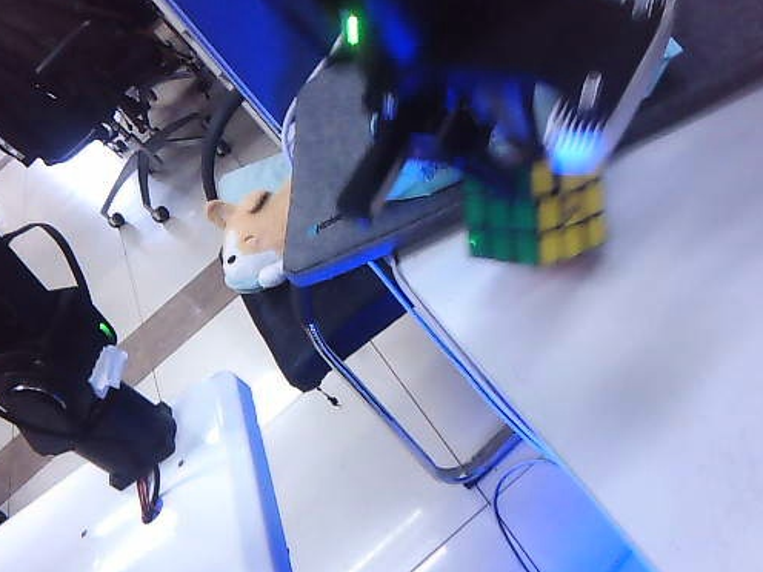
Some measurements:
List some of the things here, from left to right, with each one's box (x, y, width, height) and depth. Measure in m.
gray chair: [202, 92, 316, 395]; 1.016 m
corgi plush toy: [206, 181, 85, 113]; 1.156 m

